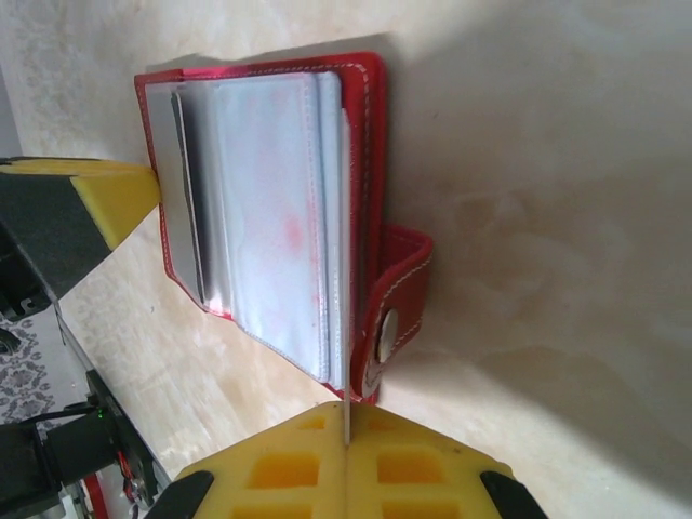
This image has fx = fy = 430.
How long would a straight line from the card holder near x=271, y=184 to point x=237, y=110 be?
25 mm

Can you tell how much farther the camera is from point x=186, y=131 than from the card holder near x=271, y=184?
36 mm

How much extra distance from the camera does point x=145, y=498 have compared with point x=237, y=110?
312 mm

the camera and the thin credit card near x=346, y=415 less than 180 mm apart?
yep

Is distance camera to point x=675, y=112 smaller than 30 mm?
nope

How far does the camera sit from point x=409, y=225?
108 mm

How far is point x=653, y=194 from where the picture was taken?
69 mm

the depth at point x=386, y=178?
109 mm

